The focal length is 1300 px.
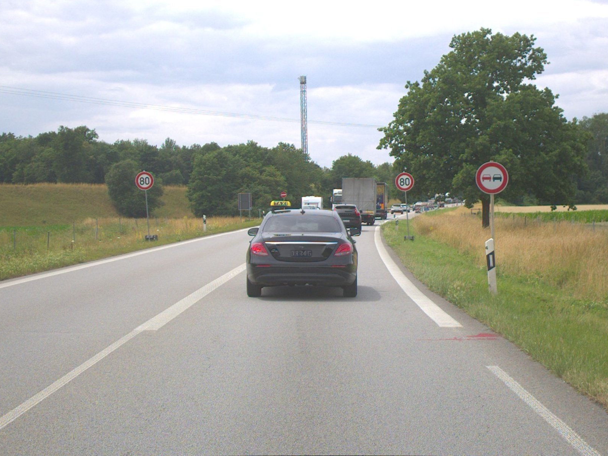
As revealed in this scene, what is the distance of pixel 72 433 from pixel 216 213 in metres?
61.5

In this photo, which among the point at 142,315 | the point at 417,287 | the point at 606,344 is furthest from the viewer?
the point at 417,287

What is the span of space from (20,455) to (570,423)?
375 centimetres

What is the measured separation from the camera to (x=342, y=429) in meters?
8.81

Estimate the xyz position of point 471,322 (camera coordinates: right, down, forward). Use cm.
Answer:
(214, 121, 1665)

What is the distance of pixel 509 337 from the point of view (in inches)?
583

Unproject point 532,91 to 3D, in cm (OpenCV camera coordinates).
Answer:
(1282, -761, 7293)

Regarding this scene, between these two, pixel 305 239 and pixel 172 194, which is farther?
pixel 172 194

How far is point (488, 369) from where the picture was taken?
1194 cm

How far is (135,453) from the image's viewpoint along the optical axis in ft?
26.2

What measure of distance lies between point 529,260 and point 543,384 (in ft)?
79.4

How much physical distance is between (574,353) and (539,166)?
203 ft

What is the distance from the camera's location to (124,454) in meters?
7.95

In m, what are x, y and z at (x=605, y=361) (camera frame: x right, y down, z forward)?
(2.72, 1.20, 11.69)

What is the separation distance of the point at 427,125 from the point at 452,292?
178 feet

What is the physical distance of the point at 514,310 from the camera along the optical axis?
17004 mm

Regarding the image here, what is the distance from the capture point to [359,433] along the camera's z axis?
8.64 meters

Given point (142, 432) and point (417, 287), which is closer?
point (142, 432)

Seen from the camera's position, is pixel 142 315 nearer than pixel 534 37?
Yes

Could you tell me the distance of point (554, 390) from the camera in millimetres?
10637

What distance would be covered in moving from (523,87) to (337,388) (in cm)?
6584

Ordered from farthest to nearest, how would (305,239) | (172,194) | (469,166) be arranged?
(469,166)
(172,194)
(305,239)

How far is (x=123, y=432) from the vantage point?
8.63 metres
